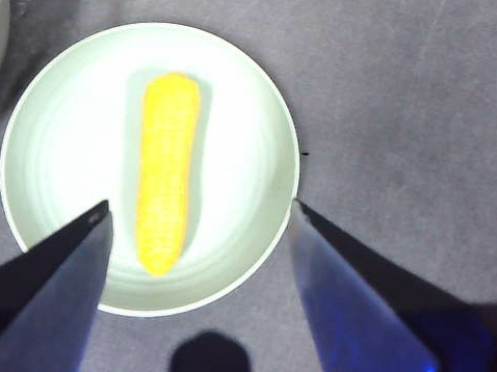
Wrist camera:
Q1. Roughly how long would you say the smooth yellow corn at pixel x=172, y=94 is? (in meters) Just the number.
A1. 0.13

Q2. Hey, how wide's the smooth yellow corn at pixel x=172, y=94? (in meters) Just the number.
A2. 0.03

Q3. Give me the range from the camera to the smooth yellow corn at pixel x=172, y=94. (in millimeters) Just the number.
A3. 316

